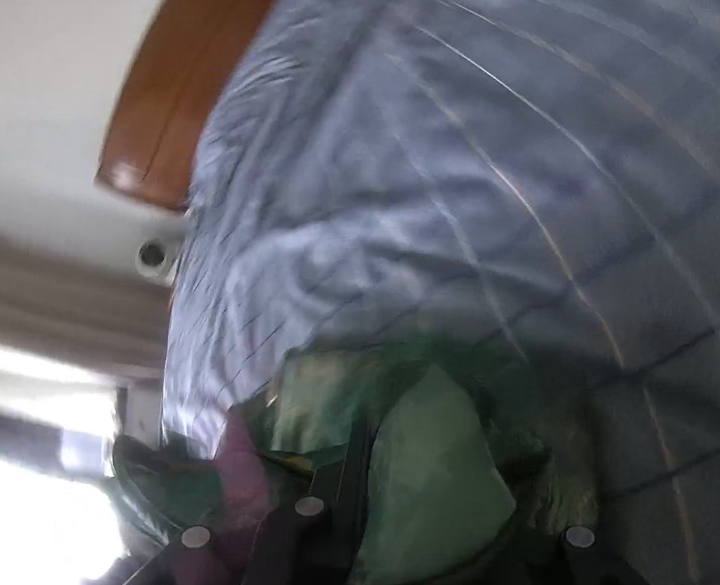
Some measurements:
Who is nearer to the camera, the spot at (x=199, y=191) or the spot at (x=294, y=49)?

spot at (x=294, y=49)

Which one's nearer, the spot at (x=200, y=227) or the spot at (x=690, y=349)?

spot at (x=690, y=349)

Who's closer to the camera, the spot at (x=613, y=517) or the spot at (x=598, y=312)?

spot at (x=613, y=517)

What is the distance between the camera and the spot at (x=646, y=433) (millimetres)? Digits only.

102

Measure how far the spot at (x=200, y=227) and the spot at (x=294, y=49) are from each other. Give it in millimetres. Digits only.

626

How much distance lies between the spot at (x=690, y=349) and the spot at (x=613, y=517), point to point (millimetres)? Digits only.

75

